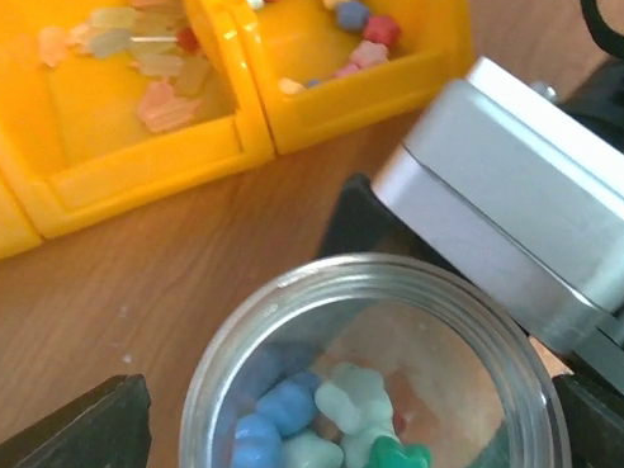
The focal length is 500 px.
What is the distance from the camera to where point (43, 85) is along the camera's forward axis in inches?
12.16

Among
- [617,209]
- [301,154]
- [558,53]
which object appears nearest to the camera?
[617,209]

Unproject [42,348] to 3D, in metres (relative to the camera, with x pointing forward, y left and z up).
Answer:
(0.251, 0.132, -0.056)

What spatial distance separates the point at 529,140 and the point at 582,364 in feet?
0.243

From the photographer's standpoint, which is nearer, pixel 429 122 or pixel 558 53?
pixel 429 122

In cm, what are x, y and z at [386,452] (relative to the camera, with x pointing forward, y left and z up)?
(13.8, -2.1, -6.1)

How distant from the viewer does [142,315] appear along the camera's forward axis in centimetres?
25.6

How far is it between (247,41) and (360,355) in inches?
6.44

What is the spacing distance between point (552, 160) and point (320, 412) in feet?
0.351

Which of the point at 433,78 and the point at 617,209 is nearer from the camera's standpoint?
the point at 617,209

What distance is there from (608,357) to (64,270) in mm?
253

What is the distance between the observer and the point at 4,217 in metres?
0.234

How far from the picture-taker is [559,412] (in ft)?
0.272

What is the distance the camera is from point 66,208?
9.51 inches

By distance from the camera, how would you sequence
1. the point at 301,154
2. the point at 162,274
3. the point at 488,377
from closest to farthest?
the point at 488,377
the point at 162,274
the point at 301,154

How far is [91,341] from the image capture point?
25.1cm

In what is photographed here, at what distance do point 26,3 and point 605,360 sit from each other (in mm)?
361

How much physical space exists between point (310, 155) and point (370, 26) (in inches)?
3.80

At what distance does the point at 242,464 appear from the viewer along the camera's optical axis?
0.436 feet

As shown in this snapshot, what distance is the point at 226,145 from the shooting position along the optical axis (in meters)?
0.252

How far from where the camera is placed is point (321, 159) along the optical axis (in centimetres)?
29.2

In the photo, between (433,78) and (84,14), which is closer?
(433,78)

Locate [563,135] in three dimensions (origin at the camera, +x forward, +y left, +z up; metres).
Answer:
(0.073, -0.039, 0.015)
